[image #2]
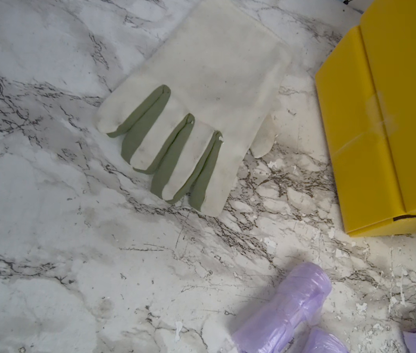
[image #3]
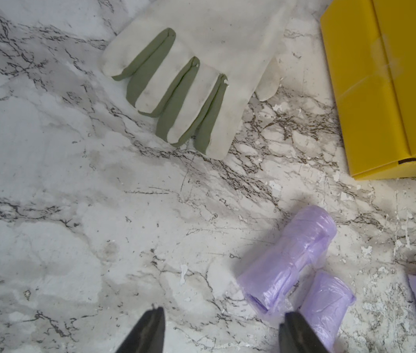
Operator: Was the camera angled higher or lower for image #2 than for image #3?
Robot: higher
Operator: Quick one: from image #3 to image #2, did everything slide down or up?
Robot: down
